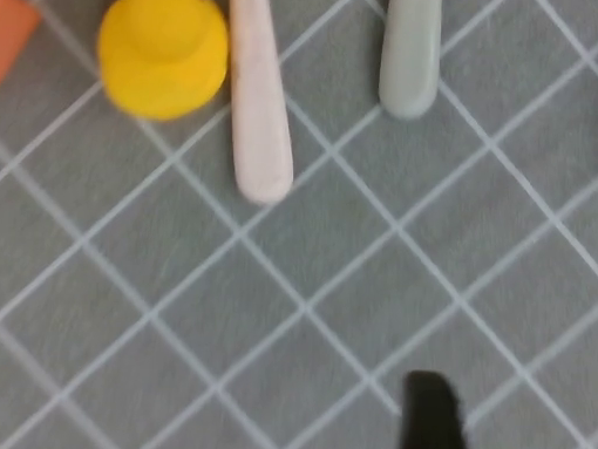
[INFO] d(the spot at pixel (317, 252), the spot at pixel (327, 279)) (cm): 1.2
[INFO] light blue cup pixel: light blue cup not visible
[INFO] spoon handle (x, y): (258, 87)
